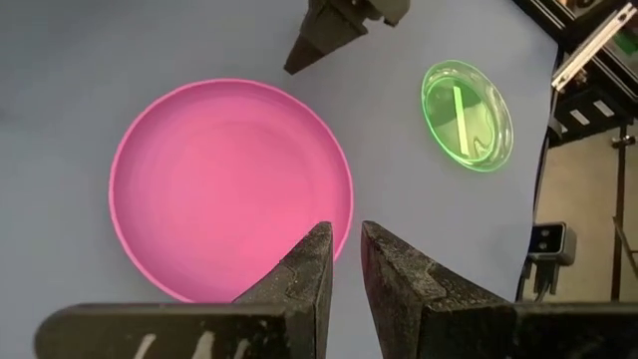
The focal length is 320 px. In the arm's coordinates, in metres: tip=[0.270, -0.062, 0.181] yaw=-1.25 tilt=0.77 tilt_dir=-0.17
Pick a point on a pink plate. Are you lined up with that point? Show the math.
Pink plate: at (231, 179)
Spot straight below the gripper: (247, 266)
Error right in the picture ≈ -0.017 m
Error up in the picture ≈ 0.071 m
Picture right, in the arm's axes = (cos(yaw), sin(yaw)) = (cos(-1.25), sin(-1.25)) = (0.315, -0.949)
Picture up, in the arm's axes = (-sin(yaw), cos(yaw)) = (0.949, 0.315)
Move = error right × picture right + error up × picture up = -0.017 × (0.315, -0.949) + 0.071 × (0.949, 0.315) = (0.062, 0.038) m
Target = tip + move = (0.270, -0.062) + (0.062, 0.038) = (0.332, -0.024) m
Length of the move = √(0.062² + 0.038²) = 0.073 m
Lined up (within 0.02 m)? 0.073 ≥ 0.02, so no
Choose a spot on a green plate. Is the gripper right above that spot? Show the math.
Green plate: at (466, 114)
Spot straight below the gripper: (247, 266)
Error right in the picture ≈ 0.271 m
Error up in the picture ≈ 0.200 m
Picture right, in the arm's axes = (cos(yaw), sin(yaw)) = (cos(-1.25), sin(-1.25)) = (0.315, -0.949)
Picture up, in the arm's axes = (-sin(yaw), cos(yaw)) = (0.949, 0.315)
Move = error right × picture right + error up × picture up = 0.271 × (0.315, -0.949) + 0.200 × (0.949, 0.315) = (0.275, -0.194) m
Target = tip + move = (0.270, -0.062) + (0.275, -0.194) = (0.545, -0.256) m
Length of the move = √(0.275² + (-0.194)²) = 0.337 m
Lined up (within 0.02 m)? 0.337 ≥ 0.02, so no
